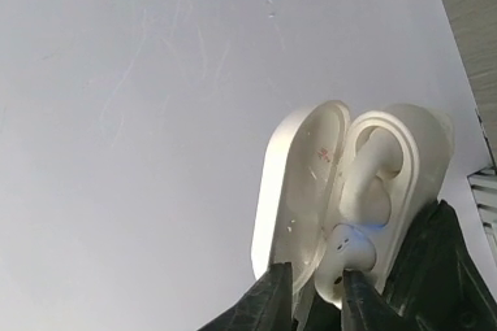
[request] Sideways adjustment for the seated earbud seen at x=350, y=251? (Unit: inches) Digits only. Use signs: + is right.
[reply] 0.4
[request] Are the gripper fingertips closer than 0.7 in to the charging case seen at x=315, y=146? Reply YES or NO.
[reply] NO
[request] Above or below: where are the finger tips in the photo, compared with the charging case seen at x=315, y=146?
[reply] below
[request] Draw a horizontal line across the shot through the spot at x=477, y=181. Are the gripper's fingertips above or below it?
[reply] below
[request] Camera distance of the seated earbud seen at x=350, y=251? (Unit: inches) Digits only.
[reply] 5.8
